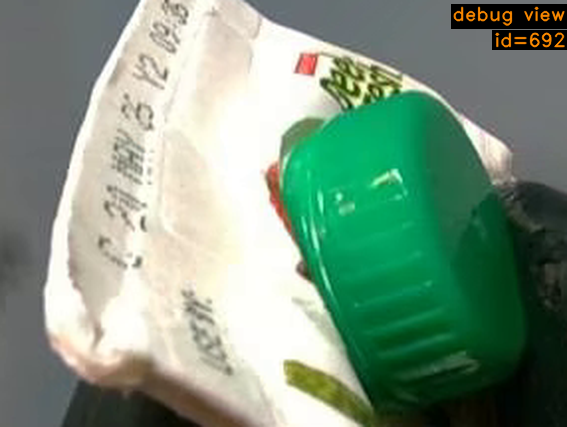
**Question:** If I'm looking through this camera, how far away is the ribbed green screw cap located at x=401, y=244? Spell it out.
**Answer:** three inches

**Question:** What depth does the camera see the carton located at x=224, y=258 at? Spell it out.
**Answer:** three inches

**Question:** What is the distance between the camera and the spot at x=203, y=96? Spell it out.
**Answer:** three inches

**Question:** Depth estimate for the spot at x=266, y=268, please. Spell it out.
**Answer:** three inches

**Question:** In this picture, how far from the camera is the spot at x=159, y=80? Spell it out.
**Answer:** three inches

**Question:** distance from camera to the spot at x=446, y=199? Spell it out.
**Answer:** three inches

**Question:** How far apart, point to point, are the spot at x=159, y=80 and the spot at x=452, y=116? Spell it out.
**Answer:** one inch

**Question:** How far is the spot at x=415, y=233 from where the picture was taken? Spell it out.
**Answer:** three inches

